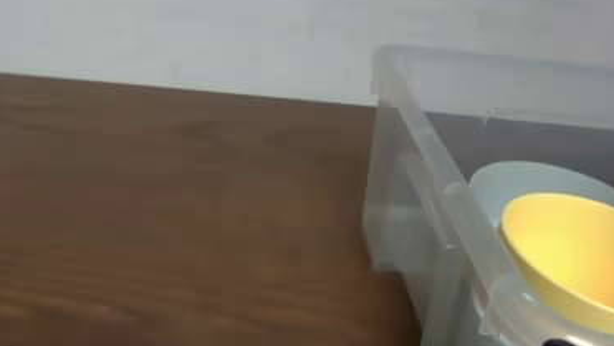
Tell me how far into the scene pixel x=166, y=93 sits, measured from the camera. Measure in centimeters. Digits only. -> 58.9
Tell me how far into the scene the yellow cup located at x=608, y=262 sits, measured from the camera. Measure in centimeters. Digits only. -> 23.9
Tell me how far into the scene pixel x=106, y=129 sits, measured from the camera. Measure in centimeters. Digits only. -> 50.4
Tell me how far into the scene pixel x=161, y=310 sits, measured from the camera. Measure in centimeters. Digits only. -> 32.1
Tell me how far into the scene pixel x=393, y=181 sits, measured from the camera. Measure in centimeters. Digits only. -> 34.9
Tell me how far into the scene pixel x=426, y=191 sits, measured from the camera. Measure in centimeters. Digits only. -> 24.9
